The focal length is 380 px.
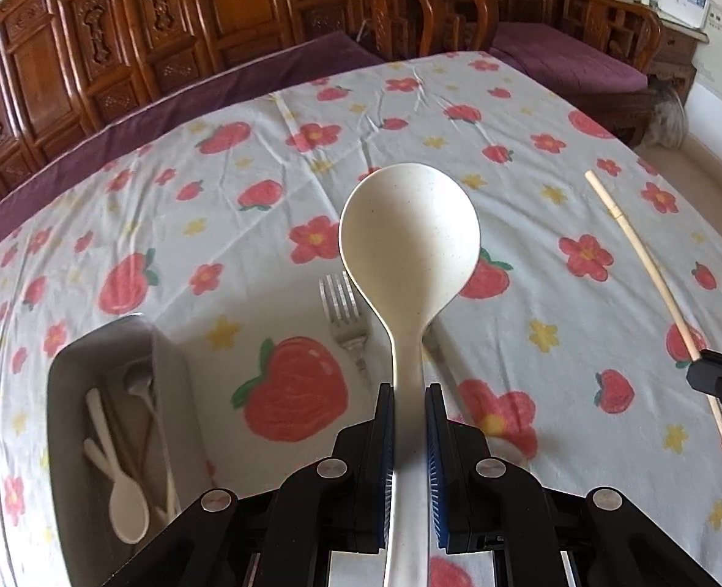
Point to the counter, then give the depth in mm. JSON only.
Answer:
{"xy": [534, 278], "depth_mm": 288}

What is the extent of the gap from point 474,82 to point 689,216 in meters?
0.374

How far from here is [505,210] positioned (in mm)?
335

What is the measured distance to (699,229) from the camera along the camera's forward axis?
29.9 centimetres

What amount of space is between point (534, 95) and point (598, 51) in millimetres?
803

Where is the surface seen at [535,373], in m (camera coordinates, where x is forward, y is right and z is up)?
(0.242, 0.123, -0.057)

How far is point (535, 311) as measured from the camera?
270 mm

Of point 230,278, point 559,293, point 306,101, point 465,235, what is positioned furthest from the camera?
point 306,101

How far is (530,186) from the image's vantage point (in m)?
0.351

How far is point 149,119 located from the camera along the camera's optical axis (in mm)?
832

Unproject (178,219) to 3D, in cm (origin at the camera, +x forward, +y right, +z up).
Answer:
(38.3, -20.7, 8.3)

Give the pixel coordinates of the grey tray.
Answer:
(69,376)

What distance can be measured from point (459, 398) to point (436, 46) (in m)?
0.700

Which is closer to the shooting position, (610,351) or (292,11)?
(610,351)

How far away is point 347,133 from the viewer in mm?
437

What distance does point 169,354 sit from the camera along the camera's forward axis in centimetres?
24.9

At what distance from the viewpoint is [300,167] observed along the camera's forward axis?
0.405 metres

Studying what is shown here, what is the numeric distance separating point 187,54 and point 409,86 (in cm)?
84.4

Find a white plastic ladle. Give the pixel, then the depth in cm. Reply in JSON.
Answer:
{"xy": [410, 259], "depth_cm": 14.8}

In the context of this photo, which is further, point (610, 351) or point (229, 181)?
point (229, 181)
